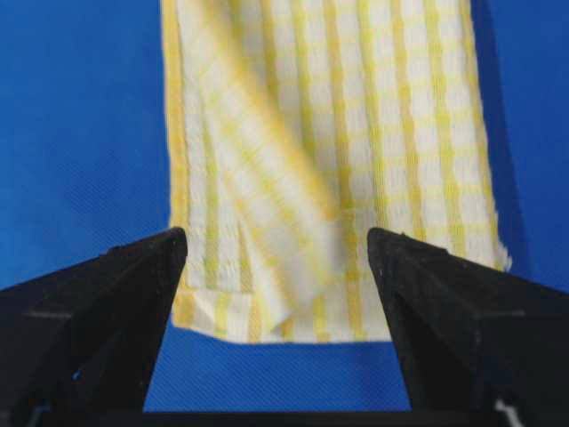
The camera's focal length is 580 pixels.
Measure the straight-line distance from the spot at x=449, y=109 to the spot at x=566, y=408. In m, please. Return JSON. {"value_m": 0.169}
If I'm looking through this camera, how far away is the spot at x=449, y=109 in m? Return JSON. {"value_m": 0.220}
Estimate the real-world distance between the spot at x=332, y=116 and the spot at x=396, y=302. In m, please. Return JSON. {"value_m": 0.110}
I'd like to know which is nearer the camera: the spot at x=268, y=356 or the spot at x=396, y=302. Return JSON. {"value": "spot at x=396, y=302"}
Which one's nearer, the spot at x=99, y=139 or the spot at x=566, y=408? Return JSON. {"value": "spot at x=566, y=408"}
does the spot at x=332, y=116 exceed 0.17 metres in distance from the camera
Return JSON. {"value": true}
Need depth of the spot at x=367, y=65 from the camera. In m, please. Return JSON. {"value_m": 0.230}
